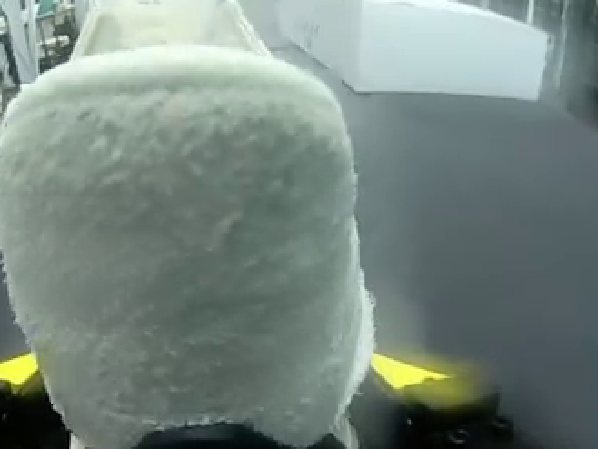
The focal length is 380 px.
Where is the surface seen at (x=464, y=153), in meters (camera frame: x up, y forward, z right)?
(0.054, 0.282, 0.133)

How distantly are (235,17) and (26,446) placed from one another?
0.142m

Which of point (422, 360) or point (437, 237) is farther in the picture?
point (437, 237)

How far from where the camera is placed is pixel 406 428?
73mm

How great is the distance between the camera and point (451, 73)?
390 mm

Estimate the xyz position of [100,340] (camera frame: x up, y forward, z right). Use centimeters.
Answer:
(-1.9, 5.4, -3.1)

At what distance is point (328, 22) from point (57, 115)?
451 mm

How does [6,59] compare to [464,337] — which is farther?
[6,59]

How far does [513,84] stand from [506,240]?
1.070ft

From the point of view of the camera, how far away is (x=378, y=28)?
13.54 inches

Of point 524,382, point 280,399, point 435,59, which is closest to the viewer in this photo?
point 280,399

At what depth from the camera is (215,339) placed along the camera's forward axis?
0.189 feet

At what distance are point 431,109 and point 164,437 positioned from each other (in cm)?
36.5

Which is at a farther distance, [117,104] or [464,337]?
[464,337]

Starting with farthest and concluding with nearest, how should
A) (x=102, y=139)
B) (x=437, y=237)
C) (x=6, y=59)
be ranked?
(x=6, y=59), (x=437, y=237), (x=102, y=139)

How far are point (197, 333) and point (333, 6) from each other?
1.438 feet

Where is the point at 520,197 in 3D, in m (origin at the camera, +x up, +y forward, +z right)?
(0.018, 0.236, 0.157)

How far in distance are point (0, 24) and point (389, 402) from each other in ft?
8.107

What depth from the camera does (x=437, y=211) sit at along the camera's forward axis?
8.55 inches

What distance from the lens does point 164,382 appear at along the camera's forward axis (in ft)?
0.190

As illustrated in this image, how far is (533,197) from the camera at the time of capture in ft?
0.782

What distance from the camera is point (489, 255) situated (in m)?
0.188

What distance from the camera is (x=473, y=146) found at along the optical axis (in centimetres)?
29.4
